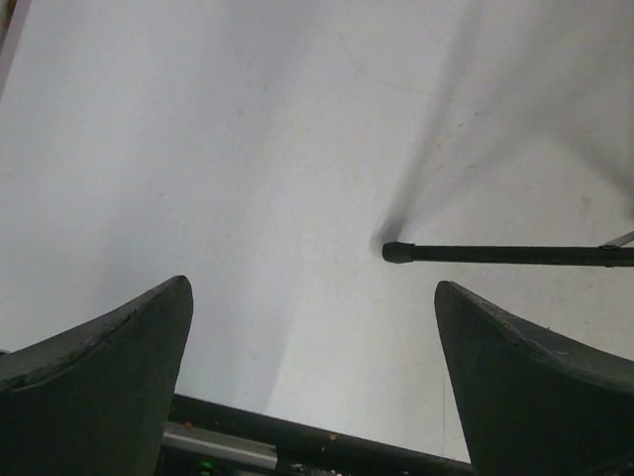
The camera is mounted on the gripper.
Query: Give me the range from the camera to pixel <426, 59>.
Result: approximately 370 mm
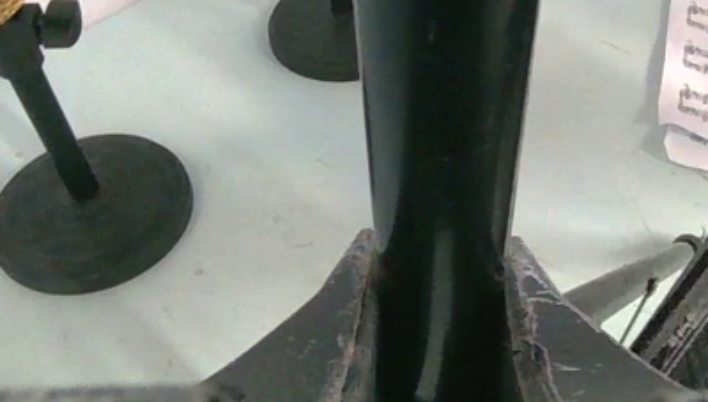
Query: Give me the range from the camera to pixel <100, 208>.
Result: approximately 456 mm
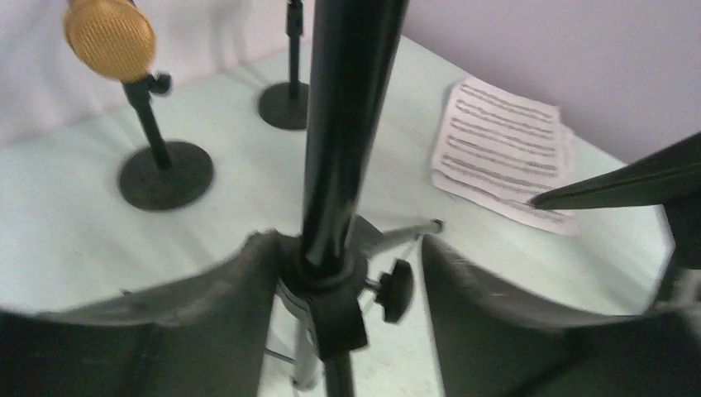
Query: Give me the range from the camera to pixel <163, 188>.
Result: approximately 422 mm
